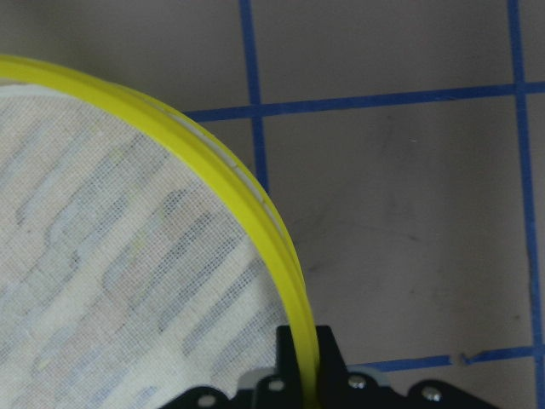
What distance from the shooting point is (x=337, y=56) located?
344 millimetres

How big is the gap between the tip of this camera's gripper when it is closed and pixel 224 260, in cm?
5.4

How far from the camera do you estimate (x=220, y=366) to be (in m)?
0.19

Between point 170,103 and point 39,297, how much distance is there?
7.60 inches

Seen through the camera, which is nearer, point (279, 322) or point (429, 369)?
point (279, 322)

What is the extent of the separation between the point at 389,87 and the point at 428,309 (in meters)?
0.20

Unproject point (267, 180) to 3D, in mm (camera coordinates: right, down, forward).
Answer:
(-9, -19, 347)

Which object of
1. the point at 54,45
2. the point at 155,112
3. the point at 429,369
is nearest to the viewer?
the point at 155,112

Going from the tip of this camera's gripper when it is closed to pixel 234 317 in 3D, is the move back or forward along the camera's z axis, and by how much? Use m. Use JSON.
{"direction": "forward", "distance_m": 0.026}

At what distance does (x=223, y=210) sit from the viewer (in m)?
0.18

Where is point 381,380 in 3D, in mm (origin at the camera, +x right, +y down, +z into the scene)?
(30, 52, 115)

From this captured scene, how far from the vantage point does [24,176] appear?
19.4 cm

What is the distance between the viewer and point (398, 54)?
13.60 inches

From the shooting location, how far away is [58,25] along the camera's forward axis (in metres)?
0.33

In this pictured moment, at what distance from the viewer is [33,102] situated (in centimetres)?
17.8

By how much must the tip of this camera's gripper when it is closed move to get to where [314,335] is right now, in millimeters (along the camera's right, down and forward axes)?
(2, -14, -25)

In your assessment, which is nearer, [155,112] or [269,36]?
[155,112]

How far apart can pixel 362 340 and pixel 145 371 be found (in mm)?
213

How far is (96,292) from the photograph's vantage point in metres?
0.21

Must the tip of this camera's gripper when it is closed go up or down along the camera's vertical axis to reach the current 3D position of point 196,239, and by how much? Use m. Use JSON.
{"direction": "up", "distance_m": 0.043}

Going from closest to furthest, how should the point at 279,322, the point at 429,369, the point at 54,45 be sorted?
1. the point at 279,322
2. the point at 54,45
3. the point at 429,369

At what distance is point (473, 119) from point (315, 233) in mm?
174

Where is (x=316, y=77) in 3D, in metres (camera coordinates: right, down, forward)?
(0.034, -0.109, 0.344)

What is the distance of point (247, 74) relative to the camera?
34.2 cm

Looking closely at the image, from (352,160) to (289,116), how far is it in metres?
0.07

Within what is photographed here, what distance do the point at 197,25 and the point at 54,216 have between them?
0.707ft

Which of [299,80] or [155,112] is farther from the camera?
[299,80]
